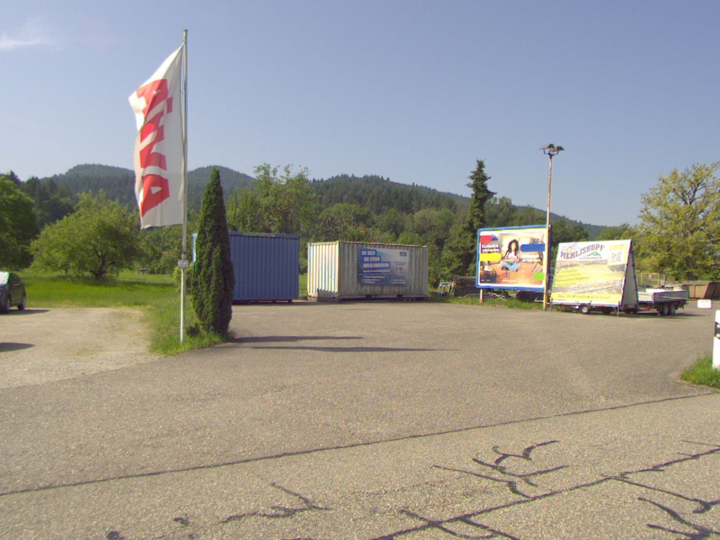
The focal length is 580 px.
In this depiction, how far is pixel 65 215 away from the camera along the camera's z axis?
33812 mm

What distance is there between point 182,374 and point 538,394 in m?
5.10

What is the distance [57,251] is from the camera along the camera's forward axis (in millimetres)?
34298

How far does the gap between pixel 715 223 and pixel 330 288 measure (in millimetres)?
35568

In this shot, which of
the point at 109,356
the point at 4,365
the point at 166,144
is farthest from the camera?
the point at 166,144

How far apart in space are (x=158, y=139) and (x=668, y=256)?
50911 mm

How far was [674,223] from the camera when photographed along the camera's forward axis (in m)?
46.5

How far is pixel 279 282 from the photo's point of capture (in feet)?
82.0

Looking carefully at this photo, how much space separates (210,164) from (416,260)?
18749 millimetres

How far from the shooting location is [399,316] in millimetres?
17883

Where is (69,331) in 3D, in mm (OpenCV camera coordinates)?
(-7517, 1530, 14333)

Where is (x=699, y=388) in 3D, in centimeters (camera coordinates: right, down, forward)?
(509, 173, 912)

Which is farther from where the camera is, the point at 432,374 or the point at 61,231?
the point at 61,231

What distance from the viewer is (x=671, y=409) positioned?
7.50 meters

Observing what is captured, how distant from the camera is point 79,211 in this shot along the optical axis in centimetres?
3857

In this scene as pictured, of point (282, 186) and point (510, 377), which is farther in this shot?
point (282, 186)

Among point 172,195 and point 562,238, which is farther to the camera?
point 562,238

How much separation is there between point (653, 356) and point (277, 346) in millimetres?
7418

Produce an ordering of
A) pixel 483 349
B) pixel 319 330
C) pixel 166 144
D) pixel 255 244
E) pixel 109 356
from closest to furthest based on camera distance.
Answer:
pixel 109 356 → pixel 166 144 → pixel 483 349 → pixel 319 330 → pixel 255 244

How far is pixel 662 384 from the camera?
9333 mm

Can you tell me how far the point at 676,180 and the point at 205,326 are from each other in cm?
4949

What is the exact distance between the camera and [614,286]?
2317 cm

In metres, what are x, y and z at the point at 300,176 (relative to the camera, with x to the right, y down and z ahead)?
(-4.75, -7.02, 45.14)
